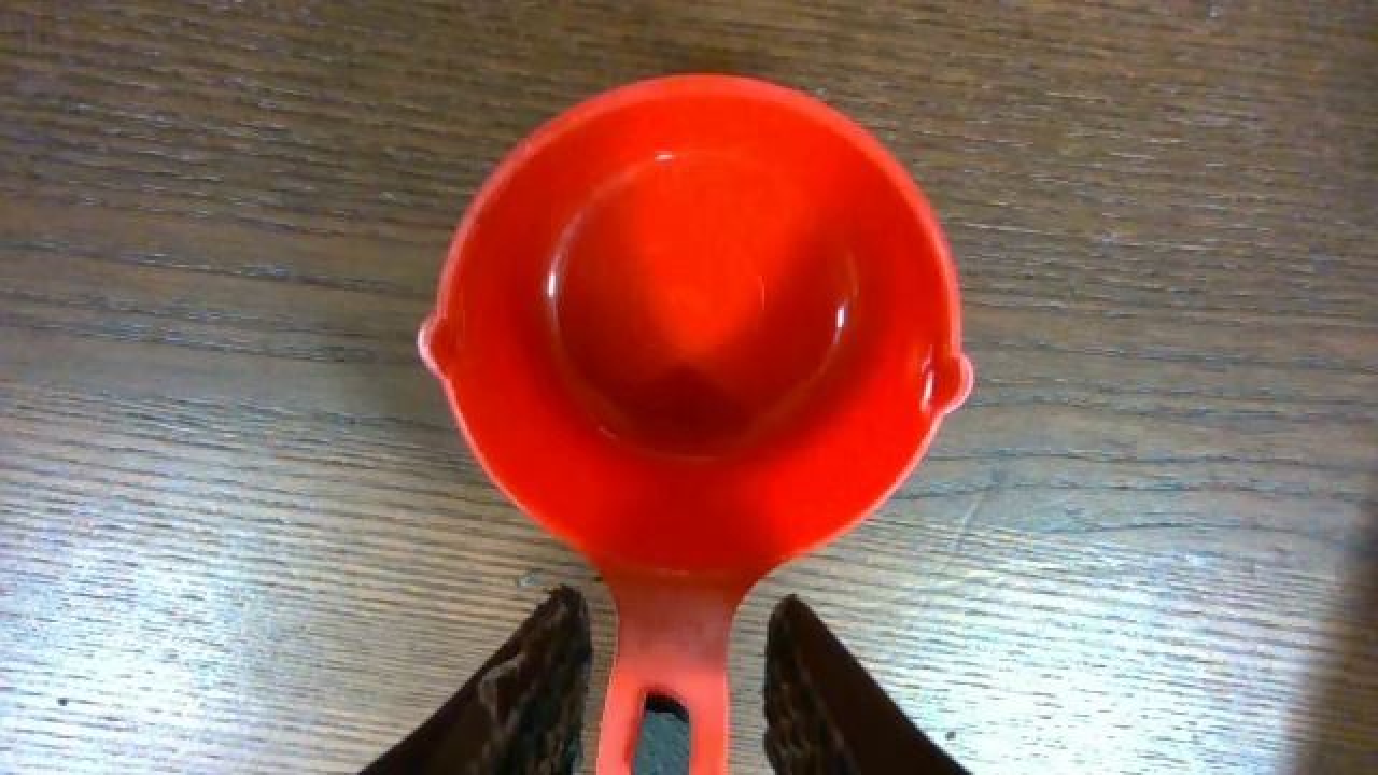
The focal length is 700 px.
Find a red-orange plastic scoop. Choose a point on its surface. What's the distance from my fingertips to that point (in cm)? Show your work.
Where the fingertips would meet: at (683, 635), depth ≈ 9.5 cm
Red-orange plastic scoop: at (692, 336), depth ≈ 10.4 cm
Ahead = object depth - fingertip depth = 10.4 - 9.5 = 0.9 cm
Right of the fingertips ≈ 0.1 cm
Down from the fingertips ≈ -4.1 cm
Distance = √(ahead² + right² + down²) = √(0.9² + 0.1² + (-4.1)²) = 4.2 cm
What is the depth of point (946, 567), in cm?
11.8
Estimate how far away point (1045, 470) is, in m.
0.115
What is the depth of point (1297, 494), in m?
0.117
